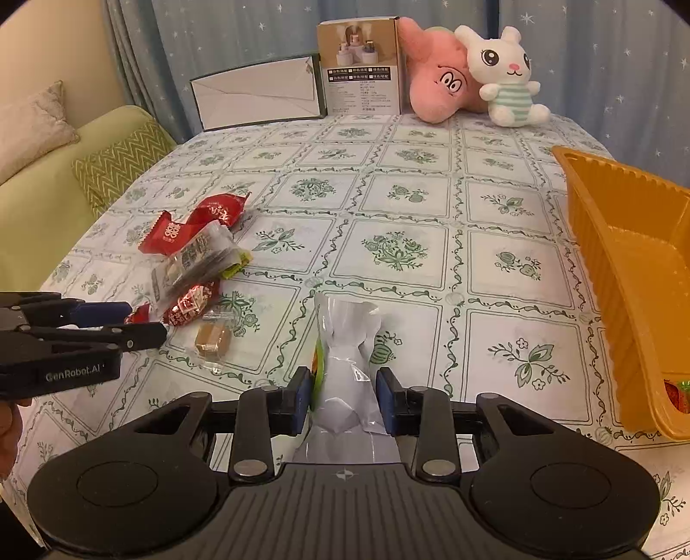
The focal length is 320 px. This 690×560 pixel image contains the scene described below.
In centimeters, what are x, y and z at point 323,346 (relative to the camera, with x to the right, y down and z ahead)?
(-0.9, 2.2, 14.6)

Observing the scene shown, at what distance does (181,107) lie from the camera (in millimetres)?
1102

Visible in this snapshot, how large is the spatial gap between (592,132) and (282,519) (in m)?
0.885

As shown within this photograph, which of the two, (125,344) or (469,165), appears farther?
(469,165)

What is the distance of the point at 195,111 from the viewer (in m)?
1.073

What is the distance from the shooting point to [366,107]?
494mm

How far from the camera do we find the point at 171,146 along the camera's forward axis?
1085 mm

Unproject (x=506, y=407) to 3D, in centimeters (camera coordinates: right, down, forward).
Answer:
(4.5, 3.0, 7.9)

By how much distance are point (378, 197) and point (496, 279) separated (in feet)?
0.476

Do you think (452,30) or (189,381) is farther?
(452,30)

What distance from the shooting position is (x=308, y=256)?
25.6 cm

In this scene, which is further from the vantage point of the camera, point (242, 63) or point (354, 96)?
point (242, 63)

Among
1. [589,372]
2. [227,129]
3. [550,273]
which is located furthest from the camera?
[227,129]

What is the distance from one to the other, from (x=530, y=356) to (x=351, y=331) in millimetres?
114

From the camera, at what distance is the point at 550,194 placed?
28.2 centimetres

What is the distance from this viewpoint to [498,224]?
0.258 metres

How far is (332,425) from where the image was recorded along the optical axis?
0.117m

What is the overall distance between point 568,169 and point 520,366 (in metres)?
0.169

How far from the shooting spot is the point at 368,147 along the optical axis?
38.7 centimetres

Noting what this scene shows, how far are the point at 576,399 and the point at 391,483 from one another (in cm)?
15.9

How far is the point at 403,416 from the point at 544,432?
43 millimetres

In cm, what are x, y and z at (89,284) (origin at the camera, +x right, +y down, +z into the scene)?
(-28.2, -1.6, 27.7)

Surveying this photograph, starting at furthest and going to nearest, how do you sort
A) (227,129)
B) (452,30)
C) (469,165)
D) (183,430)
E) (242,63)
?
(242,63)
(227,129)
(452,30)
(469,165)
(183,430)
